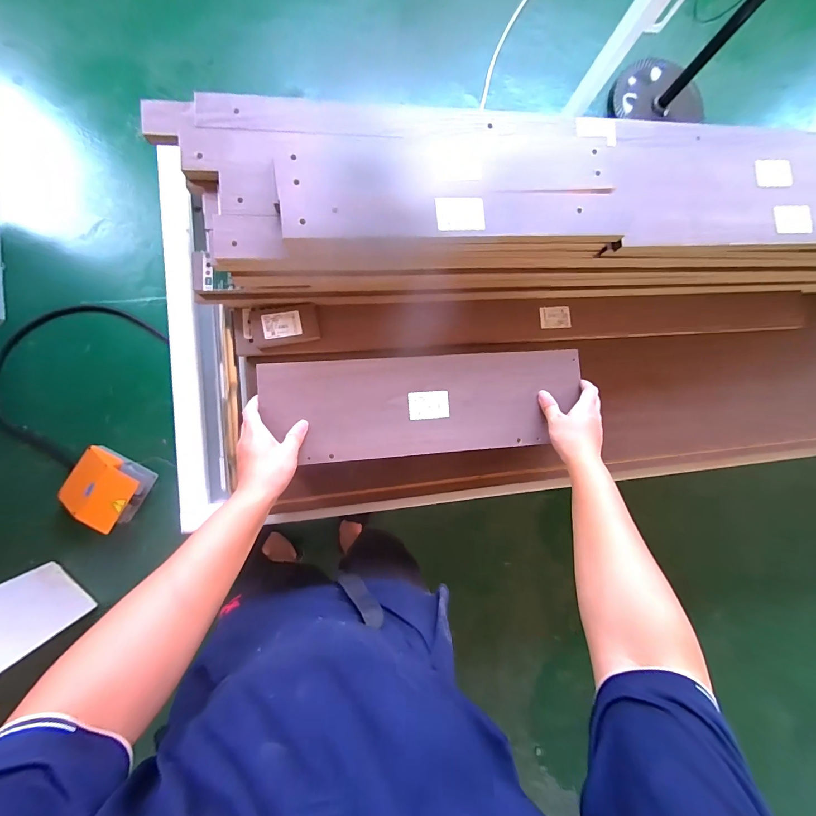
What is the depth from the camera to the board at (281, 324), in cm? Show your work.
Opposite edges: (251, 330), (318, 321)
True span parallel to the image plane ≈ 11.2 cm
Span in the image = √((318 - 251)² + (330 - 321)²) = 68 px
Focal length ≈ 360 px
Depth = focal length · true span / span in the image = 360 · 11.2 / 68 = 59.3 cm
